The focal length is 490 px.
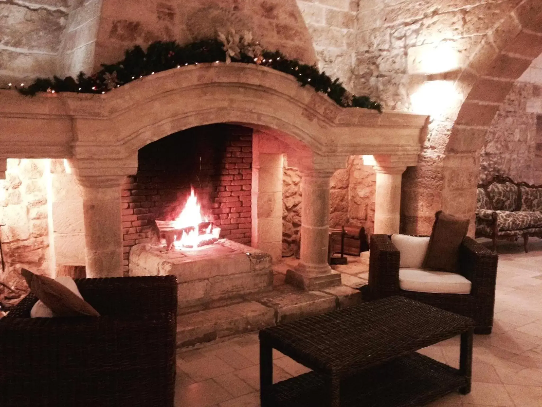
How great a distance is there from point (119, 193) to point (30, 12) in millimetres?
1778

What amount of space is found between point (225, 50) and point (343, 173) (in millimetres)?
3048

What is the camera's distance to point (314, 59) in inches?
181

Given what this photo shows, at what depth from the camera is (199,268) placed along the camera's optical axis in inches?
159

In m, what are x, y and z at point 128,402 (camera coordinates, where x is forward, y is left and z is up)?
(2.32, 0.67, -0.94)

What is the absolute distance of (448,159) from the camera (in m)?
5.16

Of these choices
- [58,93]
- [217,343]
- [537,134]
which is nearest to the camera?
[58,93]

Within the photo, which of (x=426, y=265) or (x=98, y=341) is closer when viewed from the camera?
(x=98, y=341)

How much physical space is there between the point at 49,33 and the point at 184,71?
4.75ft

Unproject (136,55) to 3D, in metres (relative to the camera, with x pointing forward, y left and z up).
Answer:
(3.46, 0.95, 1.04)

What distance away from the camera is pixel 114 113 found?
11.1 feet

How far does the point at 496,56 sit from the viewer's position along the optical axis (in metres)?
4.70

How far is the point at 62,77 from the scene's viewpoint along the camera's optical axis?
4.10m

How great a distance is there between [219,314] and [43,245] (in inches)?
69.2

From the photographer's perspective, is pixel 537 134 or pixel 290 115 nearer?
pixel 290 115

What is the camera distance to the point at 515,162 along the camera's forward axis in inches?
322

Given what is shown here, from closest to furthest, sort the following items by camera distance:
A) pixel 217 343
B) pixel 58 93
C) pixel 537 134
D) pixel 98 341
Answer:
pixel 98 341 < pixel 58 93 < pixel 217 343 < pixel 537 134

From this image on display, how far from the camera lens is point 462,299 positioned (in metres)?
3.93

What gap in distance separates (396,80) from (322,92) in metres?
1.70

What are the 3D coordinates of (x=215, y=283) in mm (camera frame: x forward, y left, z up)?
(4156, 470, -671)

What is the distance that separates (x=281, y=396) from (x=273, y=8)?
10.3 feet

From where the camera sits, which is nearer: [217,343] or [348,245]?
[217,343]

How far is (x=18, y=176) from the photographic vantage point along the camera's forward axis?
421 cm
